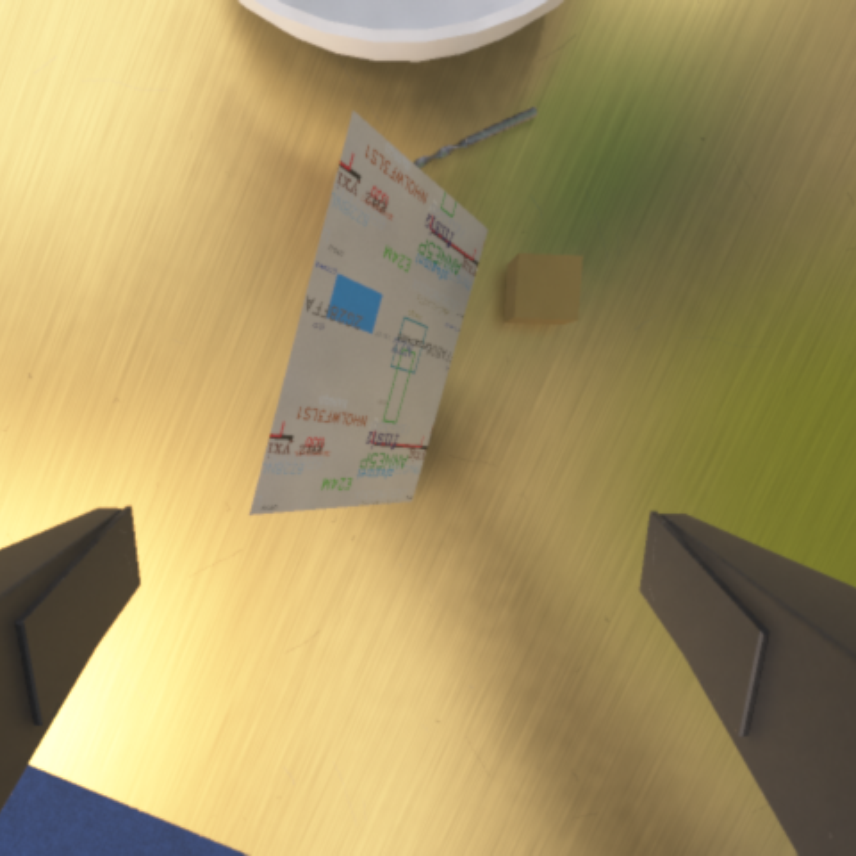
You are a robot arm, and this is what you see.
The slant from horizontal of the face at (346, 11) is 37°.
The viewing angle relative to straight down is 6°.
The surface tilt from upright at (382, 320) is 30°.
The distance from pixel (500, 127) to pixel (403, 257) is 0.071 m.
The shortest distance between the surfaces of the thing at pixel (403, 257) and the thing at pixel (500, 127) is 0.005 m.
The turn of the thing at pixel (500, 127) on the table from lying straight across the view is 23°.
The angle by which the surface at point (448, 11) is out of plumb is 54°.
